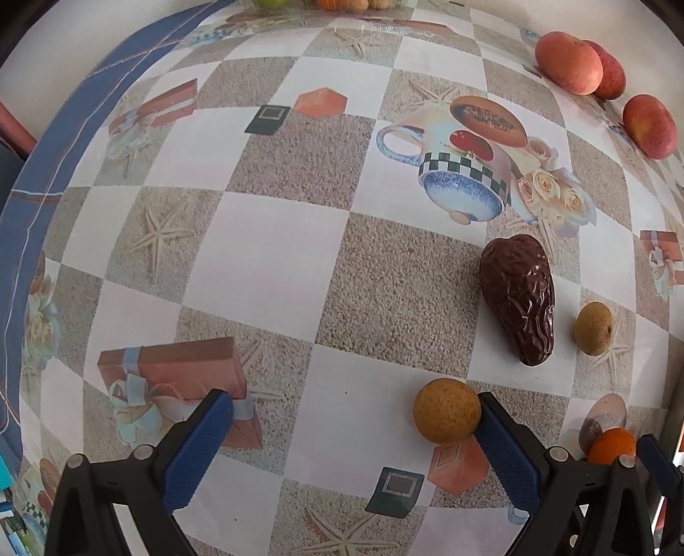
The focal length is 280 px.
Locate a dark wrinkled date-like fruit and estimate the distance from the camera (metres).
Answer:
(519, 298), 0.093 metres

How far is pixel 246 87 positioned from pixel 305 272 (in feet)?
0.470

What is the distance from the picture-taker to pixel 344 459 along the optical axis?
100 mm

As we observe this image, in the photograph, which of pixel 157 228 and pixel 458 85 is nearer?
pixel 157 228

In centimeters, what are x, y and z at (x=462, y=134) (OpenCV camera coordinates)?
(6.9, -8.6, 14.1)

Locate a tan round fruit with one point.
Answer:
(593, 328)

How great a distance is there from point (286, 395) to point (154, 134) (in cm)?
19.3

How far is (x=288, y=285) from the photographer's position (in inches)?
4.77

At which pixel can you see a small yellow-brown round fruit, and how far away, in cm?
(445, 418), 8.8 cm

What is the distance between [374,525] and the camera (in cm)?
9.0

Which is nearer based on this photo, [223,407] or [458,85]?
[223,407]

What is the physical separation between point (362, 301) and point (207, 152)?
125mm

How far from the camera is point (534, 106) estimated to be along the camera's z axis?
0.148m

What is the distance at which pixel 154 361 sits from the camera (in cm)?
11.2

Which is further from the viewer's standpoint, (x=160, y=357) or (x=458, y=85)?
(x=458, y=85)

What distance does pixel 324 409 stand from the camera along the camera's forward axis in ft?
0.350

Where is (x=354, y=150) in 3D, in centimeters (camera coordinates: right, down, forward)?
(0.6, -6.7, 13.8)

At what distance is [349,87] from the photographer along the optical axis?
0.151 m

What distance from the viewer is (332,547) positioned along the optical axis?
87mm

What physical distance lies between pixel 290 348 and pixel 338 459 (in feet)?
0.171
